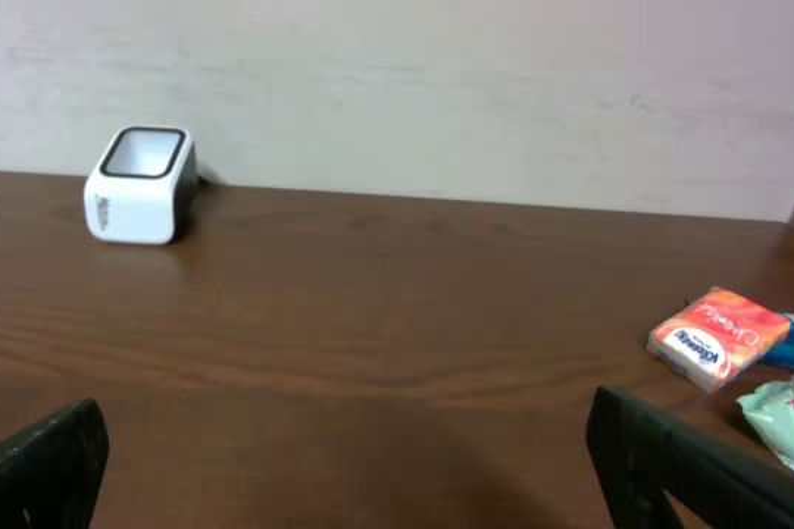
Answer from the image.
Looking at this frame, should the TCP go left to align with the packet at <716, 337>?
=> No
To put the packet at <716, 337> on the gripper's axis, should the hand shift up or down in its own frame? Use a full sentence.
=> In the gripper frame, the vertical direction toward the packet at <716, 337> is down.
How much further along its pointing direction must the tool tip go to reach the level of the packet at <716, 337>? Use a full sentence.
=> Only counting the approach direction, the packet at <716, 337> is forward of the fingertip plane by 21.7 cm.
